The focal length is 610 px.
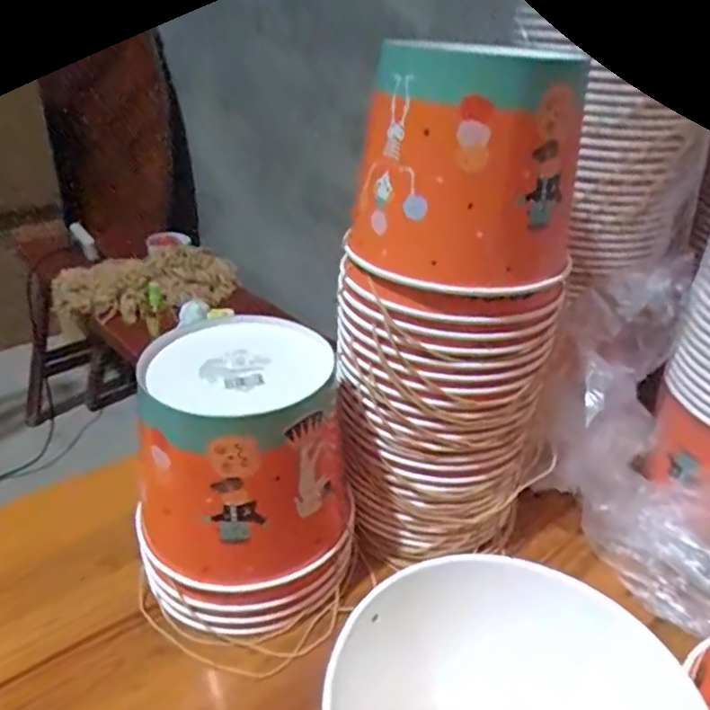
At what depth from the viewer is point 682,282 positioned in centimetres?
48.5

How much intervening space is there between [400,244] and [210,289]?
0.994 meters

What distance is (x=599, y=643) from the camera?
0.300m

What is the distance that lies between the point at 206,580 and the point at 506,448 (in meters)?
0.237

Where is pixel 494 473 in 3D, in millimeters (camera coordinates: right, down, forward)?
(108, 92, 470)

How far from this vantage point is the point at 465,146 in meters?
0.358

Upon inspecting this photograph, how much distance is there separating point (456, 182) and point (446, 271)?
5.5 cm

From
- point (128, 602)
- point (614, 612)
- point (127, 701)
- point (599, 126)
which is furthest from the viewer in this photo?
point (599, 126)

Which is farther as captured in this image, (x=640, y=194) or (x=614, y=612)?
(x=640, y=194)

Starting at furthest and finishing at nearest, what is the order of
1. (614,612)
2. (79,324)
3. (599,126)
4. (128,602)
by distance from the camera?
(79,324)
(599,126)
(128,602)
(614,612)

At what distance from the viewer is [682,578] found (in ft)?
1.508

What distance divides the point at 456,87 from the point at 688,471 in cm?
34.6

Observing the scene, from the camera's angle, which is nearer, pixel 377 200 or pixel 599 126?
pixel 377 200

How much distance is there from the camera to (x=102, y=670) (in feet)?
1.339

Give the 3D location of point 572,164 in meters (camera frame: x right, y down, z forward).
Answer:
(0.139, -0.121, 0.385)

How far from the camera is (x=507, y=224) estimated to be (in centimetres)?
37.4

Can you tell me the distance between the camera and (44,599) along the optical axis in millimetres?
446

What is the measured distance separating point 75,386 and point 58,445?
222 mm

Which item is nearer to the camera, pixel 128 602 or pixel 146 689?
pixel 146 689

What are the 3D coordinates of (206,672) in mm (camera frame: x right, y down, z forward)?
(-100, 214, 409)

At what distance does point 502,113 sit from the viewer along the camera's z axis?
1.146 ft

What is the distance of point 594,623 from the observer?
305mm

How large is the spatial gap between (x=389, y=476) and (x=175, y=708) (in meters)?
0.210
